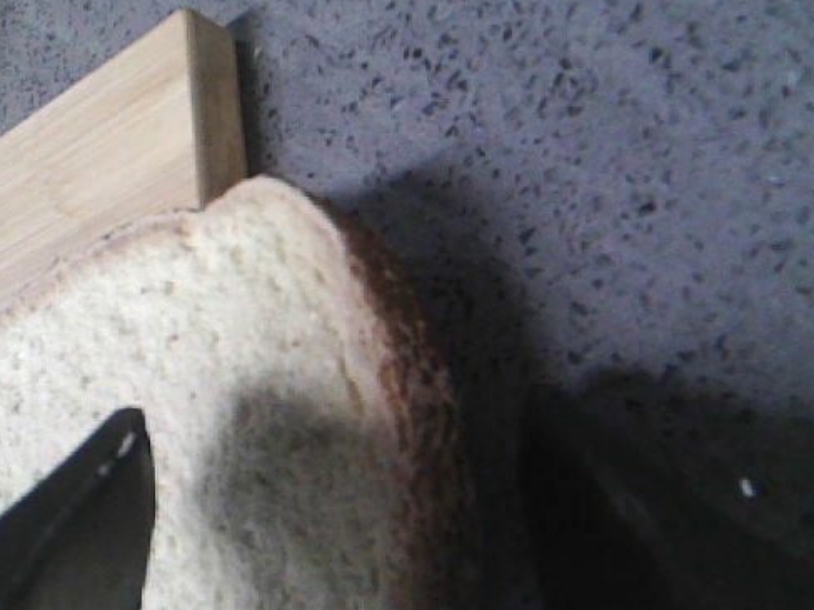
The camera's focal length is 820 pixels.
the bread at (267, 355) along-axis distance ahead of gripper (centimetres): 2
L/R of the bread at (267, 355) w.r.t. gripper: left
